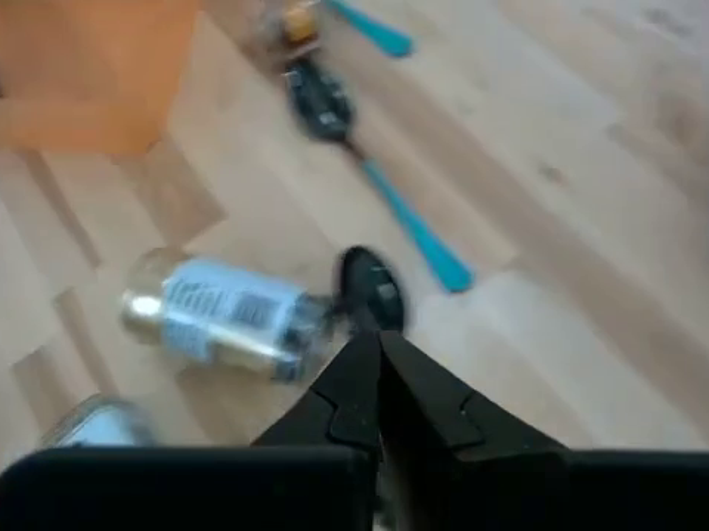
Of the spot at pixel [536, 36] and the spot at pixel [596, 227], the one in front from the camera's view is the spot at pixel [596, 227].
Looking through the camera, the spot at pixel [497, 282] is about 30.6 centimetres away.
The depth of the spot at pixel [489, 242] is 31.6 centimetres.
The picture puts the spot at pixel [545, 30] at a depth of 37.4 centimetres.
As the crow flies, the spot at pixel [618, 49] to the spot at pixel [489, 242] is 18.6 centimetres.
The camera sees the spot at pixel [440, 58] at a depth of 37.2 centimetres.
